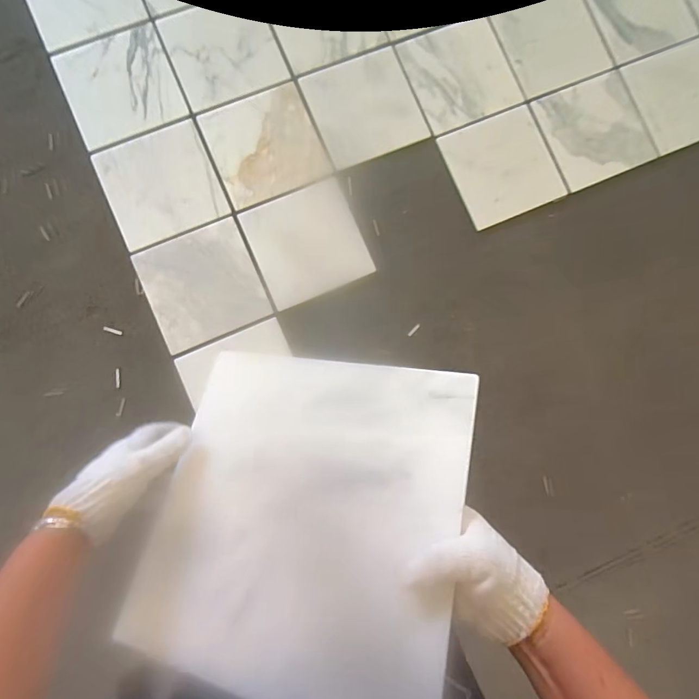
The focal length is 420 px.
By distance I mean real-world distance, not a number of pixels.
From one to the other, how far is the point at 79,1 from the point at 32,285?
31.73 inches

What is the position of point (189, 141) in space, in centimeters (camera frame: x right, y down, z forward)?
(-44.2, -57.6, 116.8)

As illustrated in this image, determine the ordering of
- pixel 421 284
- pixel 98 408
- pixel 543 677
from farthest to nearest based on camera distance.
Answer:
pixel 421 284
pixel 98 408
pixel 543 677

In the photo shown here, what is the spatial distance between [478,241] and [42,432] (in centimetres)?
129.6

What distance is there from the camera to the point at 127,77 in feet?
3.832

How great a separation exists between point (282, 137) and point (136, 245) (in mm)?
507

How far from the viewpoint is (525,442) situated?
4.770 feet

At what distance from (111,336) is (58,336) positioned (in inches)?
5.24

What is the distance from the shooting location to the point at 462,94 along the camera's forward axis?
1239 mm

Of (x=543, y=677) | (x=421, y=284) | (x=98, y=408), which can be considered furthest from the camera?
(x=421, y=284)

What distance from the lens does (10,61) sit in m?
1.156

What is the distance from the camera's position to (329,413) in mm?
463

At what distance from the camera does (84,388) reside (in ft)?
3.598

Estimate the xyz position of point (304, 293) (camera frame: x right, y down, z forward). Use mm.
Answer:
(-125, -157, 1182)

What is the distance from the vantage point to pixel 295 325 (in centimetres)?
118.6

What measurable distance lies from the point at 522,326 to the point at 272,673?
121.4 centimetres

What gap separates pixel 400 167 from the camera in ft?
4.025

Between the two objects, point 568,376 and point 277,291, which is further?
point 568,376

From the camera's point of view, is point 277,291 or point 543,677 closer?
point 543,677

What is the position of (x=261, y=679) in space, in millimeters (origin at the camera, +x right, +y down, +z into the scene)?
(-70, 261, 336)

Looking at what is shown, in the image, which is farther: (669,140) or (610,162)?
(669,140)

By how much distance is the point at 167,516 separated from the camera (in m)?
0.429

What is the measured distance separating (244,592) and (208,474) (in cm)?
12.2
